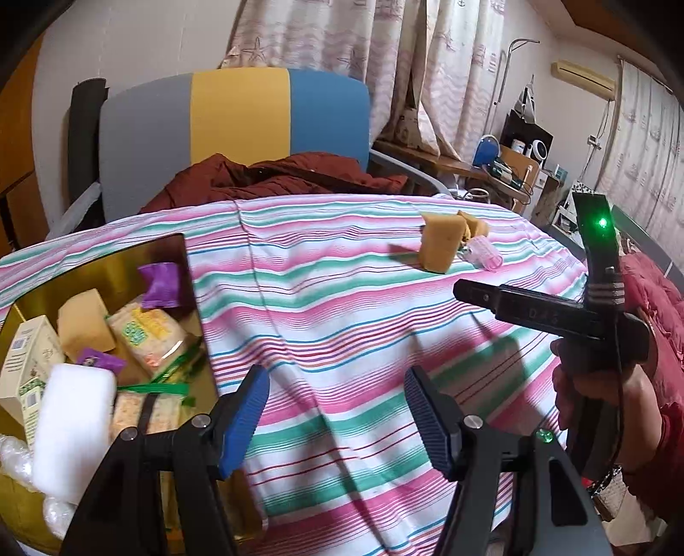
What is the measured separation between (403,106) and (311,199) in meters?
1.17

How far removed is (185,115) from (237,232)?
0.75 metres

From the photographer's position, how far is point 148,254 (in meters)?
0.23

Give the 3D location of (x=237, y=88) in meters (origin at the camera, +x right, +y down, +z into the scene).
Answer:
(-0.358, -0.770, 0.680)

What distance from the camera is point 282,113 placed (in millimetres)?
803

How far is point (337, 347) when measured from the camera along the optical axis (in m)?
0.23

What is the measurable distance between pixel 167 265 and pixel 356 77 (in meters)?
1.29

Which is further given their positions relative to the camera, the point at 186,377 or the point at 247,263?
the point at 247,263

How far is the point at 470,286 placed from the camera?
0.622ft

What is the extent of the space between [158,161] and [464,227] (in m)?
0.97

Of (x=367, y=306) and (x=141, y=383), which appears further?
(x=367, y=306)

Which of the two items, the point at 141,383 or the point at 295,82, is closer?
the point at 141,383

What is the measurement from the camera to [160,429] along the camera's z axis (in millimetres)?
123

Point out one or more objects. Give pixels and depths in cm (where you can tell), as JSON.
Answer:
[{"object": "cream carton", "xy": [26, 368]}, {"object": "chair", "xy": [240, 128], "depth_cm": 76.3}, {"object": "tan sponge", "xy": [84, 327]}, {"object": "open box", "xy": [107, 274]}, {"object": "white foam block", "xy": [73, 428]}, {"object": "dark red jacket", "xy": [274, 180], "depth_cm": 56.0}]

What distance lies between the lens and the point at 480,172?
1.24 meters

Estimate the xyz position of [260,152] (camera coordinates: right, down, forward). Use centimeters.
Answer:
(-28.2, -55.2, 85.0)

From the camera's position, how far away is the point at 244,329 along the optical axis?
0.699 feet

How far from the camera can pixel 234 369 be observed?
0.627ft
